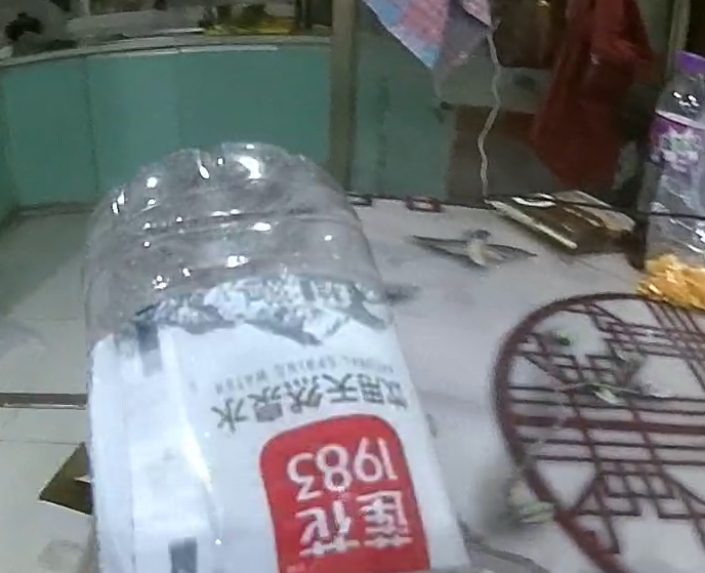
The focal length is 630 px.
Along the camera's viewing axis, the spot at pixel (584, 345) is 20.3 inches out.
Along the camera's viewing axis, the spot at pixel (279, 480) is 3.3 inches out.
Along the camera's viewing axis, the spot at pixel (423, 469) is 3.7 inches out.
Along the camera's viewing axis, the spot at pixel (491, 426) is 16.2 inches out.
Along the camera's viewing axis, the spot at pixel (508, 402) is 17.2 inches out.
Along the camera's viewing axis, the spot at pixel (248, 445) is 3.4 inches out.
